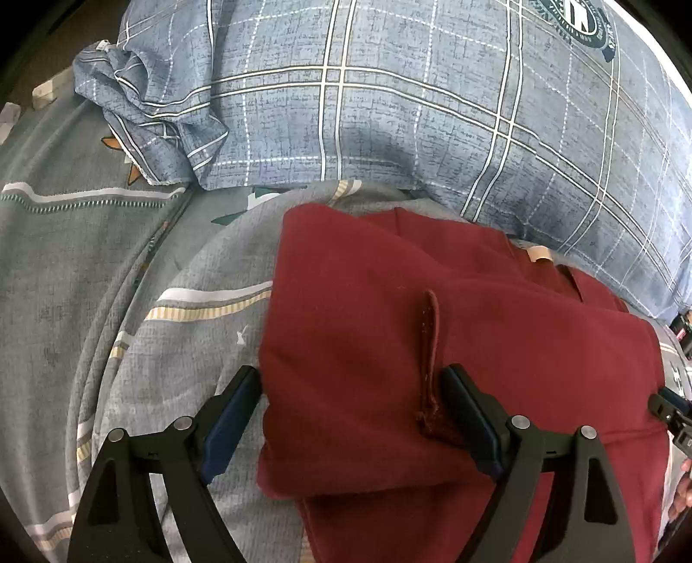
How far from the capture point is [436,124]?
8.77 inches

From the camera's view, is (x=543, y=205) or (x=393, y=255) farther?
(x=543, y=205)

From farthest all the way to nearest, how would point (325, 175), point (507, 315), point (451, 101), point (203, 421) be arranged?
point (325, 175)
point (451, 101)
point (507, 315)
point (203, 421)

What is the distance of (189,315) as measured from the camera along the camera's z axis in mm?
145

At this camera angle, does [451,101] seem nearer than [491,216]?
Yes

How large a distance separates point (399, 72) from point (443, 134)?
7.8 centimetres

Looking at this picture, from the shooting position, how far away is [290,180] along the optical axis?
27.7cm

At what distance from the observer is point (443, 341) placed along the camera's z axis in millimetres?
123

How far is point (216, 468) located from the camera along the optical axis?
6.2 centimetres

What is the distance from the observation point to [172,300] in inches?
5.56

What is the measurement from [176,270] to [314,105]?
203 millimetres

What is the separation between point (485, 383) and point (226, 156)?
32.3 centimetres

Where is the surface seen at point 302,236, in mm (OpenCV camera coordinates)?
(-25, -32, 148)

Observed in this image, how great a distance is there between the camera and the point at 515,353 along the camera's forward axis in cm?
12.3

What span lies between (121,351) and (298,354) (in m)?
0.135

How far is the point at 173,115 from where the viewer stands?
0.199 meters

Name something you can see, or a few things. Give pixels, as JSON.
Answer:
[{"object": "bed", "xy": [65, 269]}, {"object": "round emblem", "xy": [578, 19]}]

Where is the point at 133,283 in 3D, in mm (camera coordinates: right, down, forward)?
(-171, -7, 165)
